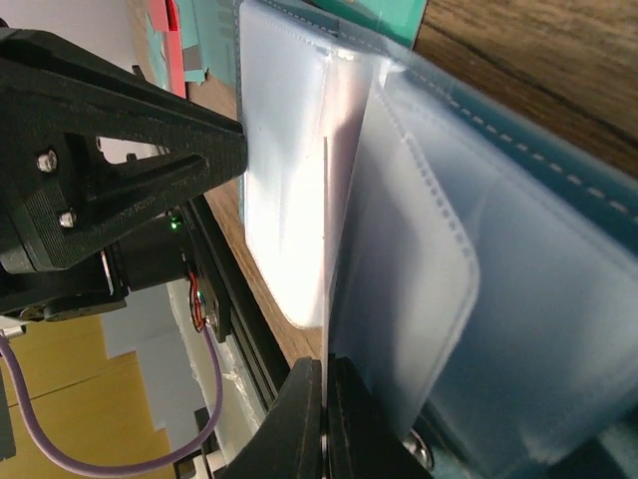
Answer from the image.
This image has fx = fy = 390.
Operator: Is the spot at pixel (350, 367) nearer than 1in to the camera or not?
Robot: No
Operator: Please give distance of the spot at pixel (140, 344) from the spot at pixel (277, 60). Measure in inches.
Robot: Roughly 144.7in
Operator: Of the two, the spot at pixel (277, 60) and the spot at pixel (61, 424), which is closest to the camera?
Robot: The spot at pixel (277, 60)
